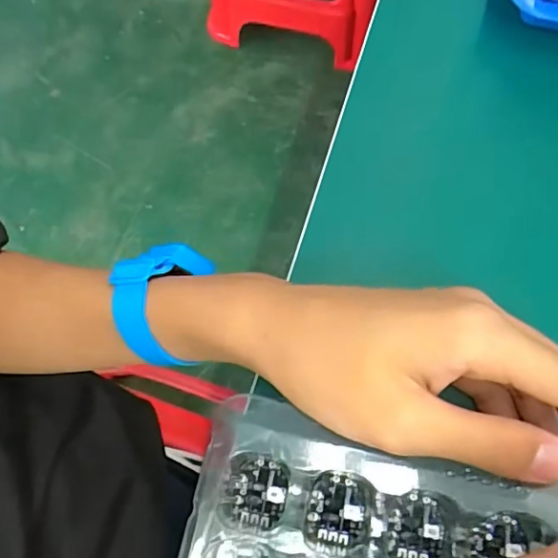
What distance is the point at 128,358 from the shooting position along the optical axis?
0.268 metres

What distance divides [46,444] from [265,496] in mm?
182

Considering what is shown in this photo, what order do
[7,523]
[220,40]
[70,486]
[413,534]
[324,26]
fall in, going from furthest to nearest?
[220,40] → [324,26] → [70,486] → [7,523] → [413,534]

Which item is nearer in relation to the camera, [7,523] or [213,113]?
[7,523]

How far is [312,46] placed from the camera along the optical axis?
3.427 feet

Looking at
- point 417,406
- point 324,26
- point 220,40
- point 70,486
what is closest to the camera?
point 417,406

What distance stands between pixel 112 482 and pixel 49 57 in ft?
3.315

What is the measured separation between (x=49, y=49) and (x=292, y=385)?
1.123 metres

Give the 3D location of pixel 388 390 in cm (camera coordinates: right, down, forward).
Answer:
(3.9, 3.9, 18.9)

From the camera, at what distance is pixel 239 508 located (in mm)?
216

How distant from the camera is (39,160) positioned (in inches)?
39.73

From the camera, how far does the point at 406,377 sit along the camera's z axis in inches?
7.49

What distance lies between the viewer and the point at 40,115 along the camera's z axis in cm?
107.7

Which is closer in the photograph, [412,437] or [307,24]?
[412,437]

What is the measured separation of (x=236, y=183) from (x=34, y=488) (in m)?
0.783

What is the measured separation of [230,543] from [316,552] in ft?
0.112

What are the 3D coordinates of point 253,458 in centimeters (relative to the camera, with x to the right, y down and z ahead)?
(-1.0, 7.3, 22.1)

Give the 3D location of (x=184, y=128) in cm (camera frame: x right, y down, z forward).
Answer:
(-18.6, -29.8, 104.7)

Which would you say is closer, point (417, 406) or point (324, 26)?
point (417, 406)

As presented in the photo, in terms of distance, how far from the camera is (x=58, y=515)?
31.5cm

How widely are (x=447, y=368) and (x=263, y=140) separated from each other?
2.878 feet

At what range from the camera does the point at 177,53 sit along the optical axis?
3.447 feet

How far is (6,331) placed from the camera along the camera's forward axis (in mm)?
296
